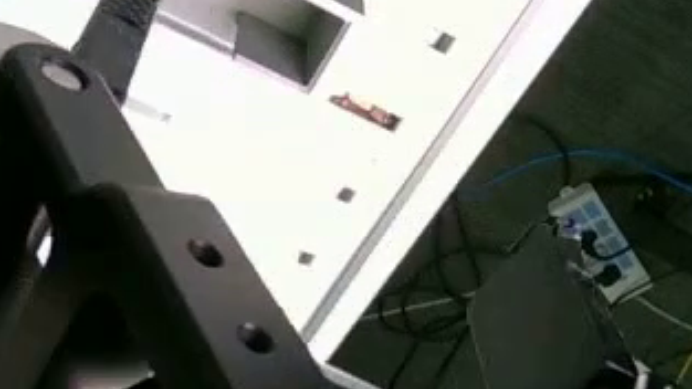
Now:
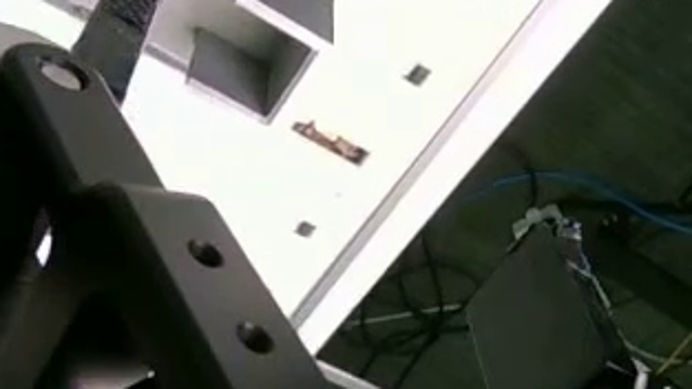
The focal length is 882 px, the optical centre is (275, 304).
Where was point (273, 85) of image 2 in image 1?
[310, 57]
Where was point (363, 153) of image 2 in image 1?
[396, 120]
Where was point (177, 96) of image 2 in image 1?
[223, 74]
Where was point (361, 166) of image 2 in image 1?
[395, 132]
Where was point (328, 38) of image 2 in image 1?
[359, 10]
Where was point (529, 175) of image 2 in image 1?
[561, 154]
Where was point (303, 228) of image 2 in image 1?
[345, 194]
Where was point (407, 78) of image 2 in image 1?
[434, 46]
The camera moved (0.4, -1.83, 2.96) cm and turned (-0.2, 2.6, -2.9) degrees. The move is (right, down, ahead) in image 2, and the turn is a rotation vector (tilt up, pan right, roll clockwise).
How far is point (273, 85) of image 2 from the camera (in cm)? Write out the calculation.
In image 1: (310, 57)
Lens distortion: small
With the camera's turn undone = (310, 57) rotated by (0.2, -2.6, 2.9) degrees = (283, 55)
Disparity in y = 55 − 85 = -30 px
Pixels from centre = 55 − 304 = -249 px
Depth = (focal length × move down − pixels from centre × move ahead) / disparity = (882 × (-1.83) − (-249) × 2.96) / (-30) = (-1614.06 − (-737.04)) / (-30) = -877.02 / (-30) = 29.2 cm
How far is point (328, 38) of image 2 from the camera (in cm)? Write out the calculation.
In image 1: (359, 10)
Lens distortion: small
With the camera's turn undone = (359, 10) rotated by (0.2, -2.6, 2.9) degrees = (334, 11)
Disparity in y = 11 − 38 = -27 px
Pixels from centre = 11 − 304 = -293 px
Depth = (focal length × move down − pixels from centre × move ahead) / disparity = (882 × (-1.83) − (-293) × 2.96) / (-27) = (-1614.06 − (-867.28)) / (-27) = -746.78 / (-27) = 27.7 cm
